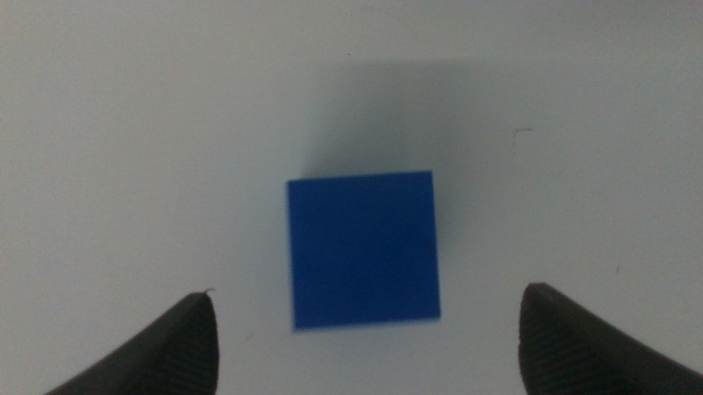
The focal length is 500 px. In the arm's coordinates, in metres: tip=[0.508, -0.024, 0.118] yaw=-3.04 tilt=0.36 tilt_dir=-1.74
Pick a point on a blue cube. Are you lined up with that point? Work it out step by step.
Blue cube: pixel (363, 251)
Where the gripper would land: (350, 287)
Error right in the picture ≈ 0.004 m
Error up in the picture ≈ 0.012 m
Picture right, in the arm's axes = (cos(yaw), sin(yaw)) = (cos(-3.04), sin(-3.04)) = (-0.995, -0.101)
Picture up, in the arm's axes = (-sin(yaw), cos(yaw)) = (0.101, -0.995)
Move = error right × picture right + error up × picture up = 0.004 × (-0.995, -0.101) + 0.012 × (0.101, -0.995) = (-0.003, -0.012) m
Target = tip + move = (0.508, -0.024) + (-0.003, -0.012) = (0.505, -0.036) m
Distance to move = √((-0.003)² + (-0.012)²) = 0.012 m
Lined up (within 0.02 m)? 0.012 < 0.02, so yes
